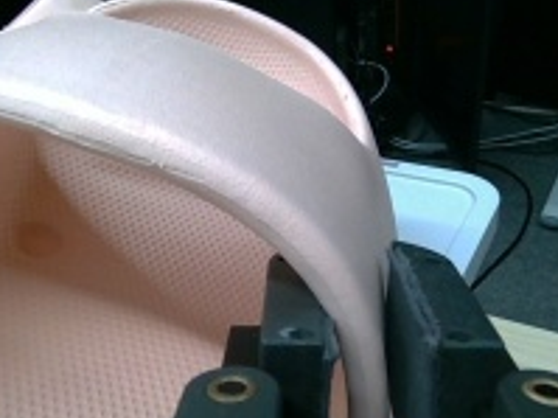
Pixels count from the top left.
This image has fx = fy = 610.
Operator: camera to the spot at 511,172 distance pls
Robot: ~6.2 feet.
Operator: What's the depth of the spot at 497,172 in this frame?
Robot: ~6.3 feet.
Operator: Measure how far the spot at 461,136 and the spot at 340,9 are from each other.
Robot: ~1.6 feet.
Operator: distance camera the spot at 54,366
Robot: ~0.5 feet.
Operator: Find the distance between the spot at 461,136 and the camera.
Robot: ~5.5 feet.
Operator: Estimate depth: the spot at 340,9.
Robot: ~5.7 feet.
